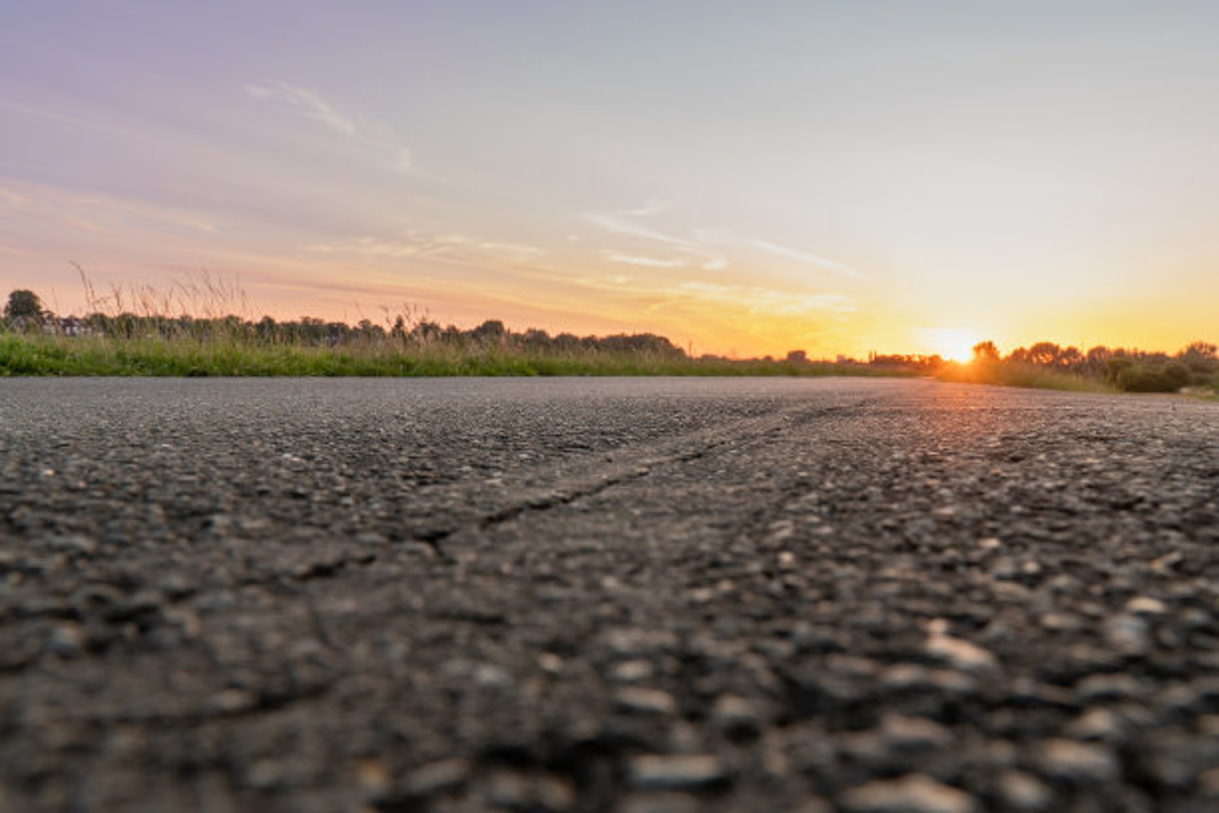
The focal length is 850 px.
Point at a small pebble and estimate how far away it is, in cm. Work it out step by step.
Pixel: (676, 772)
Edge pixels: (630, 772), (726, 772)
Size in pixels = 726 − 630 = 96 px
Physical size ≈ 1.1 cm
Depth = focal length × physical size / size in pixels = 850 × 1.1 / 96 = 9.7 cm
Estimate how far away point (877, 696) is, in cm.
10.2
